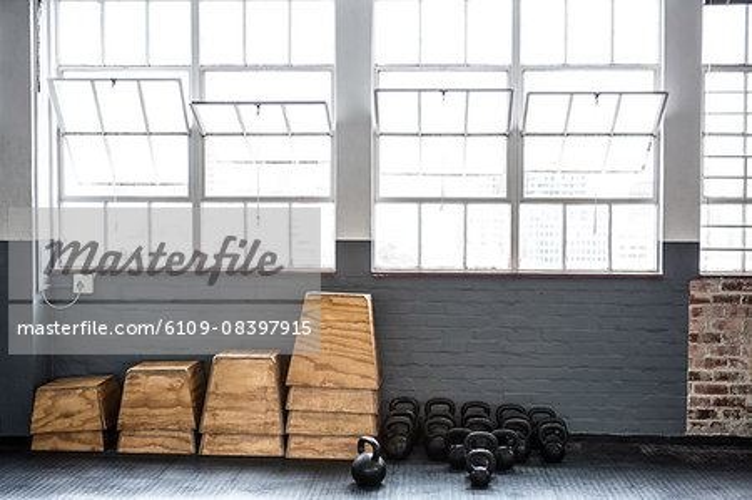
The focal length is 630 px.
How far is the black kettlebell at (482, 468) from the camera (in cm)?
376.7
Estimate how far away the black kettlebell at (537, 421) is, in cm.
443.4
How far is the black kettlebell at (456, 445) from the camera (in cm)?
404.7
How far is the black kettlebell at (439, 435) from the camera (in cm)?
416.4
